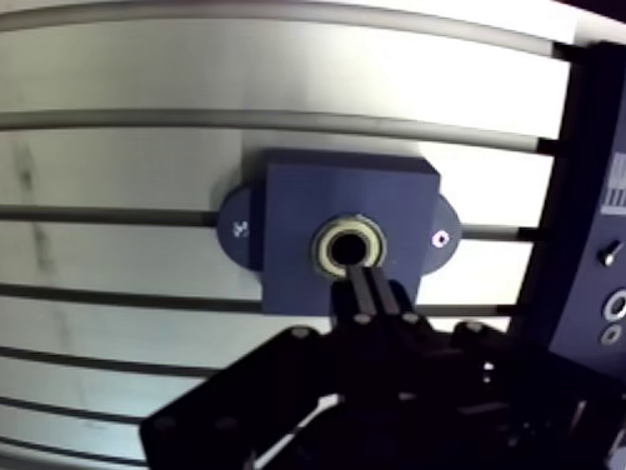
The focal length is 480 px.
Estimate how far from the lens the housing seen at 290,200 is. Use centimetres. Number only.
20.0
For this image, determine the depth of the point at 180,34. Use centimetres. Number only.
18.8
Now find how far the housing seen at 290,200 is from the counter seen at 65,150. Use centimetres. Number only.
11.2
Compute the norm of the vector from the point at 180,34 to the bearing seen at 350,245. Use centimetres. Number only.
11.9
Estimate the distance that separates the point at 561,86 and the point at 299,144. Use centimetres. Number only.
13.5
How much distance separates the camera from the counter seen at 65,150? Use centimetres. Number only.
20.6
